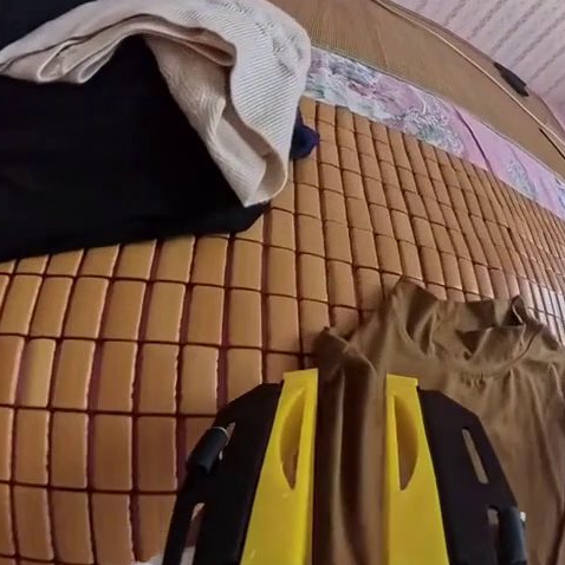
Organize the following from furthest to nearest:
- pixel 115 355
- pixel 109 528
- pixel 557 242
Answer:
pixel 557 242 > pixel 115 355 > pixel 109 528

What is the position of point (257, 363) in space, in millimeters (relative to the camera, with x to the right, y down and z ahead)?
(-16, 47, 197)

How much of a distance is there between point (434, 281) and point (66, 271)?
11.30 inches

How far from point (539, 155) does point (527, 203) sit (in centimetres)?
33.8

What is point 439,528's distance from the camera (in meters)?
0.051

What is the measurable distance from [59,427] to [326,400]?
156mm

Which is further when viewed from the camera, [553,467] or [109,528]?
[553,467]

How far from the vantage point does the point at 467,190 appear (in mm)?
389

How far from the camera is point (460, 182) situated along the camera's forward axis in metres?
0.395

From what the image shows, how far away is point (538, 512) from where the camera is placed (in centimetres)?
18.7

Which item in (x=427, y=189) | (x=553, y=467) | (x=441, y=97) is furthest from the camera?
(x=441, y=97)

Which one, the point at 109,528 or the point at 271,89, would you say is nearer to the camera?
the point at 109,528

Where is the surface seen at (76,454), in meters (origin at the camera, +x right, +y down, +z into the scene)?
(-0.114, 0.080, 0.145)

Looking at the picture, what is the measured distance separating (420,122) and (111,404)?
20.23 inches

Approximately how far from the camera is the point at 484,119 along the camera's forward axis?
1.924ft

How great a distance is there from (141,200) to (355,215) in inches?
6.86

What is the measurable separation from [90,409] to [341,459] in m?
0.148

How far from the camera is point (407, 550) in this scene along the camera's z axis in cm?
4.8

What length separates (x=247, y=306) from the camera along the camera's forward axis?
8.48 inches

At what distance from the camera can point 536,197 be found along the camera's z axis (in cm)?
49.1

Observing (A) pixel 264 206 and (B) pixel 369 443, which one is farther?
(A) pixel 264 206

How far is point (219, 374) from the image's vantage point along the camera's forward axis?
0.615 feet

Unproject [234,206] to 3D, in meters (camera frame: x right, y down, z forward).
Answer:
(-0.033, -0.053, 0.233)
